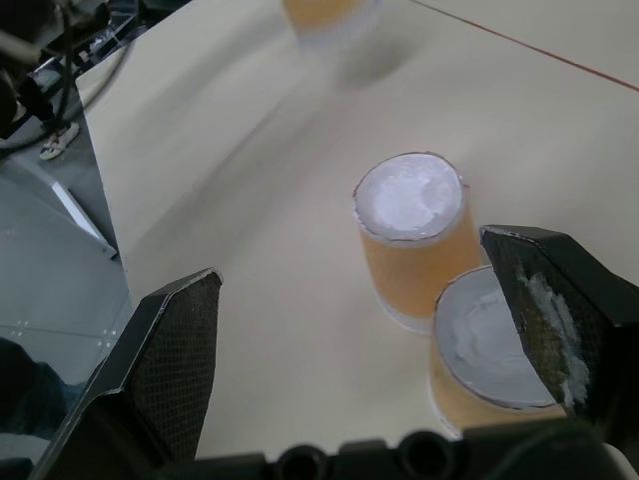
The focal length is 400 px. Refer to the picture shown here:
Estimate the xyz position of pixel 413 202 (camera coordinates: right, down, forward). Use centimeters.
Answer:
(4.5, -1.7, 17.9)

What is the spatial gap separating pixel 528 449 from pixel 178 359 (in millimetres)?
58

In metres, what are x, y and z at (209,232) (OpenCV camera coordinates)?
(-0.088, -0.006, 0.330)

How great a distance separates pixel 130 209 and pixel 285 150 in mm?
162

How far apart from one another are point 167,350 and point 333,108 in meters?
0.337

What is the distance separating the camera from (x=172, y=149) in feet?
1.370

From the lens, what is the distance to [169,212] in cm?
36.0

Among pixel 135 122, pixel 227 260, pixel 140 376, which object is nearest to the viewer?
pixel 140 376

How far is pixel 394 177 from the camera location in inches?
7.48

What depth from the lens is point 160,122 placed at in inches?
17.97

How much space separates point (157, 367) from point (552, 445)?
0.058 metres

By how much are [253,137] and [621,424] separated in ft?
1.204

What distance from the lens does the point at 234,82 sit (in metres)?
0.457

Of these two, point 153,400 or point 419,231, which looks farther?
point 419,231

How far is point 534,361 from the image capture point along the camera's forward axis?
0.261 ft

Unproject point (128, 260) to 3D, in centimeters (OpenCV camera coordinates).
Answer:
(-16.2, 1.8, 34.1)

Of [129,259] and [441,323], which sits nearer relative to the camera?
[441,323]

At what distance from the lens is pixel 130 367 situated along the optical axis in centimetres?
6.2

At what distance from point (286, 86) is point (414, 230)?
1.001ft

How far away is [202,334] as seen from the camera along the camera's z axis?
0.284 feet

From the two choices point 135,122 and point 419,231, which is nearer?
point 419,231

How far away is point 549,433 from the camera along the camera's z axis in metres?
0.046

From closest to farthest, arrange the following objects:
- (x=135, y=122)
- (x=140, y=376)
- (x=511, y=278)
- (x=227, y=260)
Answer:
(x=140, y=376) < (x=511, y=278) < (x=227, y=260) < (x=135, y=122)
